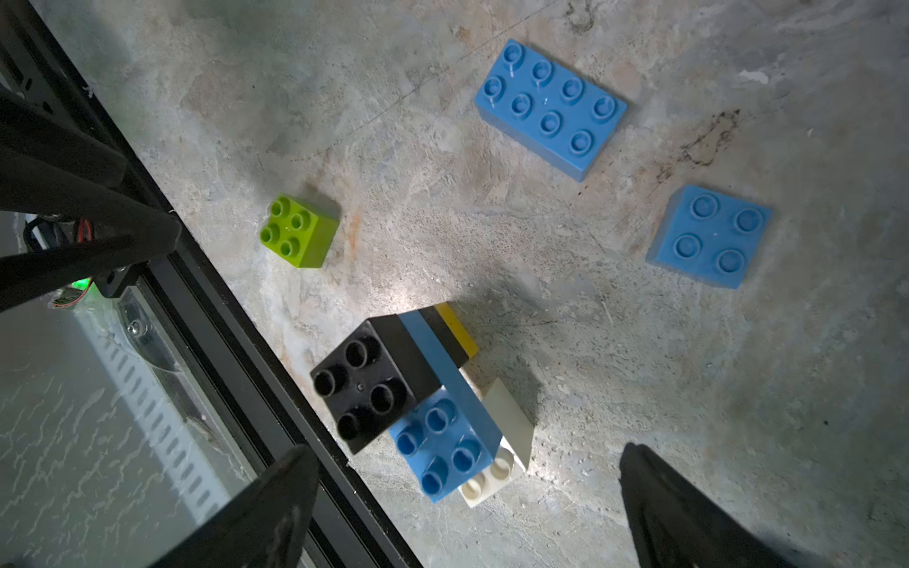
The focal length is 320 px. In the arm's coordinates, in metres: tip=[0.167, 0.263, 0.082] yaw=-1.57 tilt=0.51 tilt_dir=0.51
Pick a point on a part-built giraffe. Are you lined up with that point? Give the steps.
Part-built giraffe: at (423, 394)
Going straight down, the gripper lands at: (483, 421)
Offset right in the image ≈ -0.019 m
Offset up in the image ≈ 0.012 m
Image right, in the arm's axes = (cos(yaw), sin(yaw)) = (cos(-1.57), sin(-1.57)) = (0.001, -1.000)
Image up, in the arm's axes = (-sin(yaw), cos(yaw)) = (1.000, 0.001)
Move = offset right · image right + offset up · image up = -0.019 · (0.001, -1.000) + 0.012 · (1.000, 0.001) = (0.012, 0.019) m
Goal = tip + move = (0.167, 0.263) + (0.012, 0.019) = (0.179, 0.282) m
Distance to move = √(0.012² + 0.019²) = 0.022 m
Lined up (within 0.02 m)? 0.022 ≥ 0.02, so no
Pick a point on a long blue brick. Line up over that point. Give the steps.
Long blue brick: at (550, 108)
Going straight down, the gripper lands at: (483, 421)
Offset right in the image ≈ 0.023 m
Offset up in the image ≈ 0.121 m
Image right, in the arm's axes = (cos(yaw), sin(yaw)) = (cos(-1.57), sin(-1.57)) = (0.001, -1.000)
Image up, in the arm's axes = (-sin(yaw), cos(yaw)) = (1.000, 0.001)
Move = offset right · image right + offset up · image up = 0.023 · (0.001, -1.000) + 0.121 · (1.000, 0.001) = (0.121, -0.023) m
Goal = tip + move = (0.167, 0.263) + (0.121, -0.023) = (0.288, 0.240) m
Distance to move = √(0.121² + (-0.023)²) = 0.123 m
Lined up to begin with (within 0.02 m)? 0.123 ≥ 0.02, so no
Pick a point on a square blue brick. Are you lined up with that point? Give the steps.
Square blue brick: at (708, 235)
Going straight down, the gripper lands at: (483, 421)
Offset right in the image ≈ 0.086 m
Offset up in the image ≈ 0.067 m
Image right, in the arm's axes = (cos(yaw), sin(yaw)) = (cos(-1.57), sin(-1.57)) = (0.001, -1.000)
Image up, in the arm's axes = (-sin(yaw), cos(yaw)) = (1.000, 0.001)
Move = offset right · image right + offset up · image up = 0.086 · (0.001, -1.000) + 0.067 · (1.000, 0.001) = (0.067, -0.086) m
Goal = tip + move = (0.167, 0.263) + (0.067, -0.086) = (0.234, 0.177) m
Distance to move = √(0.067² + (-0.086)²) = 0.109 m
Lined up (within 0.02 m)? 0.109 ≥ 0.02, so no
